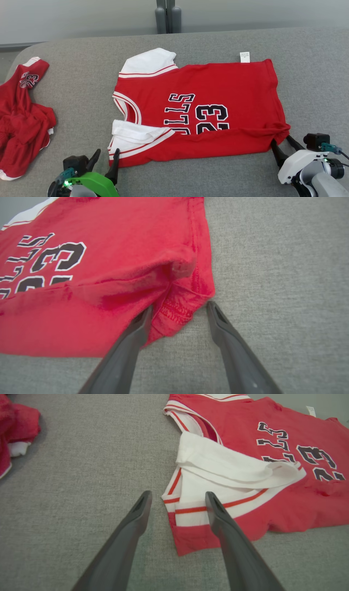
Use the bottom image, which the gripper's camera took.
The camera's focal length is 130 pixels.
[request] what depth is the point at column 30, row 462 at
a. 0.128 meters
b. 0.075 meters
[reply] a
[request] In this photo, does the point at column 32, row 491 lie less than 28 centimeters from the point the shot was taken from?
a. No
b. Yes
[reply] b
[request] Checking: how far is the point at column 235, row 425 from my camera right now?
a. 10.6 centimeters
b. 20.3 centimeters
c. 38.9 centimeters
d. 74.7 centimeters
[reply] b
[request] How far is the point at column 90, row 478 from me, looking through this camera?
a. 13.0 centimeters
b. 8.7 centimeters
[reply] a
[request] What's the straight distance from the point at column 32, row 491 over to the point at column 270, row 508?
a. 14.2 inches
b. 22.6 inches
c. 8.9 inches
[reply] c
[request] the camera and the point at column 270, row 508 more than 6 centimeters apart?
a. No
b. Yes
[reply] b
